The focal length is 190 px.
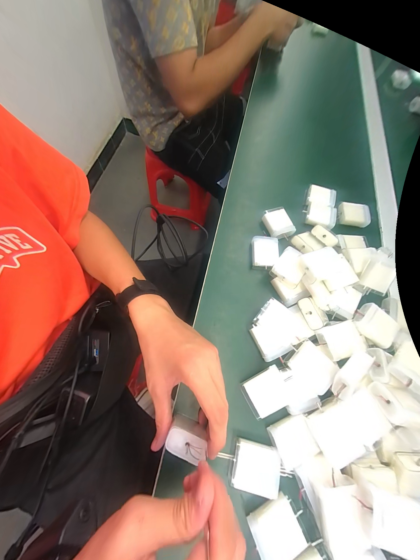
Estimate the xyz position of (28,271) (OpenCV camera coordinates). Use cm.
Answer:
(-22.6, -1.1, 23.5)

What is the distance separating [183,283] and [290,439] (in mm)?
311

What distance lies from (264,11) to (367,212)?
45.4 cm

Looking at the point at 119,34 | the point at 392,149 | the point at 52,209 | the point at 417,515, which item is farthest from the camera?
the point at 392,149

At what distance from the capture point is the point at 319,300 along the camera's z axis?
0.855ft

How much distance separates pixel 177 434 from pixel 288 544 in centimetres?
15.7

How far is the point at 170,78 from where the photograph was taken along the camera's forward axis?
1.645 feet

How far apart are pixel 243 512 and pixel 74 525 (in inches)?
6.51

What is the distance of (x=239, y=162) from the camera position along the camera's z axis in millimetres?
391

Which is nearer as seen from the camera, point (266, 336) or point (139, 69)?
point (266, 336)

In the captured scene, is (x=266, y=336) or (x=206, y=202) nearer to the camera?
(x=266, y=336)

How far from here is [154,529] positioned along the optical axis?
12.2cm

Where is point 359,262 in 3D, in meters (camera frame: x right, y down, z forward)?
(0.226, -0.026, 0.284)

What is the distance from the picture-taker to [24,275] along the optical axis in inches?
9.20

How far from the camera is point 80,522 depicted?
0.567 ft

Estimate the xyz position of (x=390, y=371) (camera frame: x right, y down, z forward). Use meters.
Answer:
(0.219, 0.112, 0.230)

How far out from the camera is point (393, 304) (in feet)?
0.94

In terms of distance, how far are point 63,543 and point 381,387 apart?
0.35 m

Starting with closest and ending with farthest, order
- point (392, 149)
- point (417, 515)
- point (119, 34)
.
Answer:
point (417, 515) → point (119, 34) → point (392, 149)

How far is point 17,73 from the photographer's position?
0.83 meters

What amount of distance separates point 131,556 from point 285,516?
0.17 m

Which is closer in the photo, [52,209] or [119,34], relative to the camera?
[52,209]

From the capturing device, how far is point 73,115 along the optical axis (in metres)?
1.09
